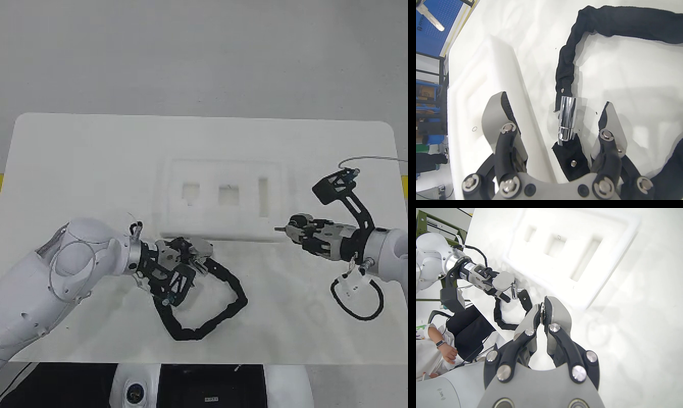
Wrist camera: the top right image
Operator: How wide is the chrome lock cylinder at (566,119) from the gripper's point of view?
A: 3.2 cm
B: 5.5 cm
C: 1.8 cm
D: 9.4 cm
Robot: C
Operator: how long is the chrome lock cylinder at (566,119) actually, not in the image
A: 7.6 cm
B: 4.9 cm
Robot: B
Operator: How far into the scene is the chrome lock cylinder at (566,119), counting from the camera?
A: 13.5 cm
B: 48.2 cm
C: 25.5 cm
D: 90.9 cm
Robot: A
